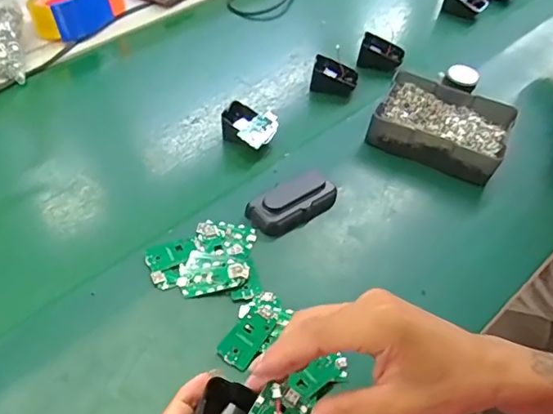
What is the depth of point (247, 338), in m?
0.465
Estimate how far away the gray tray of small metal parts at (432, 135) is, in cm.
64.4
